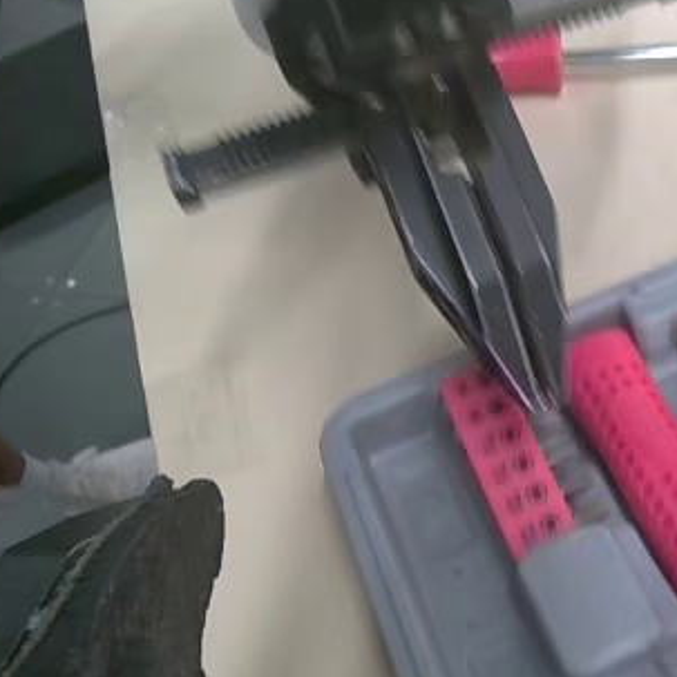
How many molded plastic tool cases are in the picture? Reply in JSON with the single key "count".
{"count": 1}
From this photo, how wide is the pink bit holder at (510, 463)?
16 mm
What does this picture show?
A dark gripper reaches down to a pink strip in a grey molded tool case on a pale tabletop, with another pink tool handle beside the strip and a pink-handled tool with a metal shaft lying behind.
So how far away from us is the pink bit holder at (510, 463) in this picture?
212 mm
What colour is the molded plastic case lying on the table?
The molded plastic case is grey.
